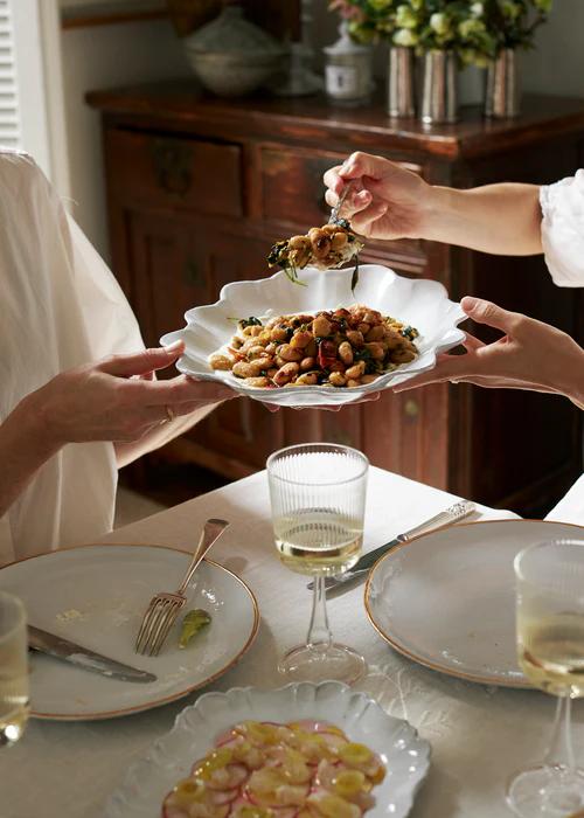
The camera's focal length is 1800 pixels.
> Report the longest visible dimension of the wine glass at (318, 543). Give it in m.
0.18 m
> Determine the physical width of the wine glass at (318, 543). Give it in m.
0.07 m
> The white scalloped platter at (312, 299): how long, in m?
0.31 m
